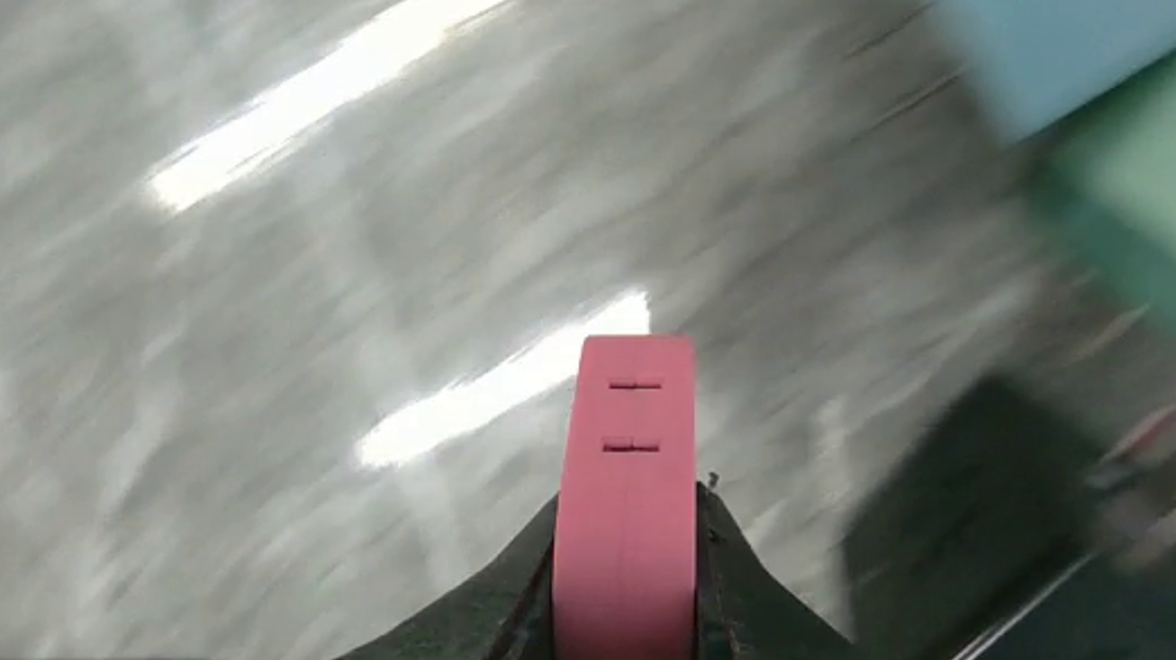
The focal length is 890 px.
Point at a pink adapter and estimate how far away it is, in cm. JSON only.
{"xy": [623, 557], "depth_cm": 11.0}
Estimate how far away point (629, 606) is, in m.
0.107
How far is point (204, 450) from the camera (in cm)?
21.6
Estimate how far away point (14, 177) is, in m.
0.184
